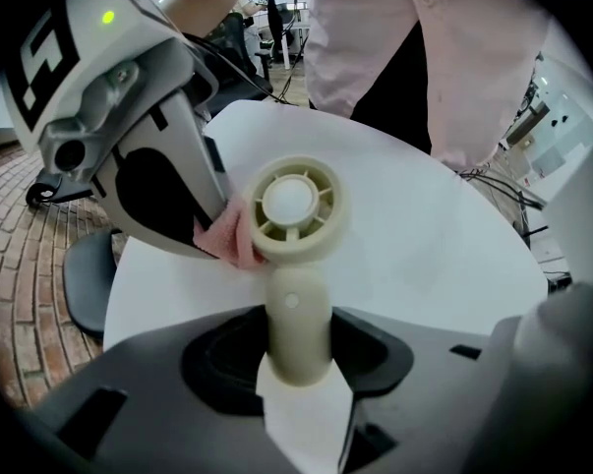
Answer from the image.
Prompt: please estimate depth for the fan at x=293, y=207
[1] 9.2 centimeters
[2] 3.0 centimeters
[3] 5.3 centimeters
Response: [1] 9.2 centimeters

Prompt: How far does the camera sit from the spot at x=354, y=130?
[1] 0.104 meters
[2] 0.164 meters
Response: [2] 0.164 meters

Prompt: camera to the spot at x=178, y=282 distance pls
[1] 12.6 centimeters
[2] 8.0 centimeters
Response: [1] 12.6 centimeters

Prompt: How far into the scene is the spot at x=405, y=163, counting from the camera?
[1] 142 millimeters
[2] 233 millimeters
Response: [1] 142 millimeters

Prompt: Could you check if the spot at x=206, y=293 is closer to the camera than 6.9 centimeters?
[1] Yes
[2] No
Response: [2] No

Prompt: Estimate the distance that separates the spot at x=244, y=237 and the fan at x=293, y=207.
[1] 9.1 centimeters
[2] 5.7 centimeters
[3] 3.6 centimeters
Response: [3] 3.6 centimeters

